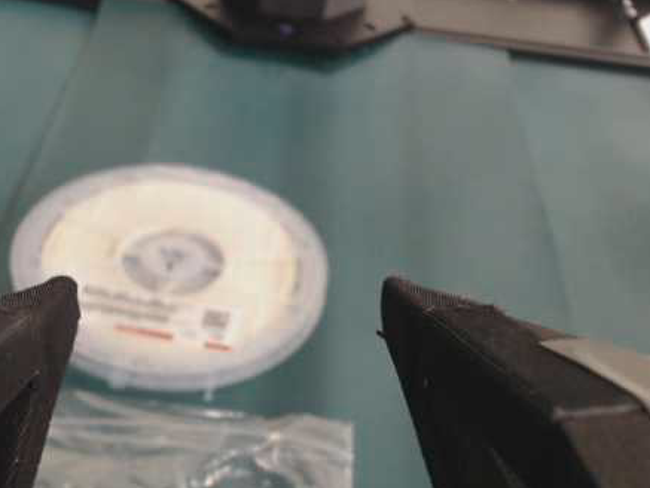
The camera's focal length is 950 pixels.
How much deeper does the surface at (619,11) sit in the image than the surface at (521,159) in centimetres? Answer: Around 17.1cm
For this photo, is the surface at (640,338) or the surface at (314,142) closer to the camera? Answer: The surface at (640,338)
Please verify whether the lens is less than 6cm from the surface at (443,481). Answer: No
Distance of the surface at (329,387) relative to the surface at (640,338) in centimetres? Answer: Around 18.9cm
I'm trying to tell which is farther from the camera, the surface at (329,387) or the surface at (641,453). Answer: The surface at (329,387)
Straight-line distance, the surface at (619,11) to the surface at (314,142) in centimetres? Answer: Around 35.1cm
